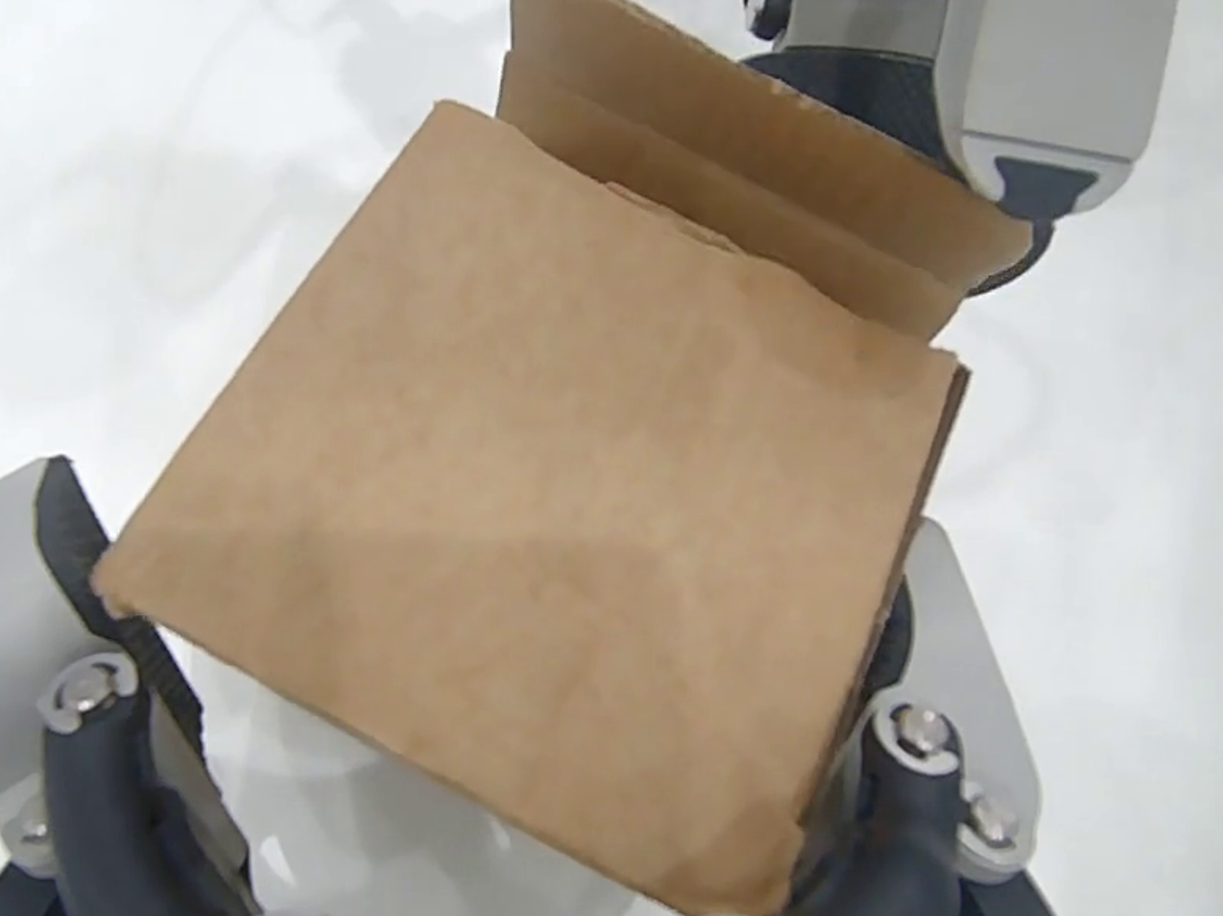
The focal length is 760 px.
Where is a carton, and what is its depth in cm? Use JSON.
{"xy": [564, 546], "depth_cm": 8.6}
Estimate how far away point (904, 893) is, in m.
0.069
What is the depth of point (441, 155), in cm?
10.3
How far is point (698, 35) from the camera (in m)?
0.227
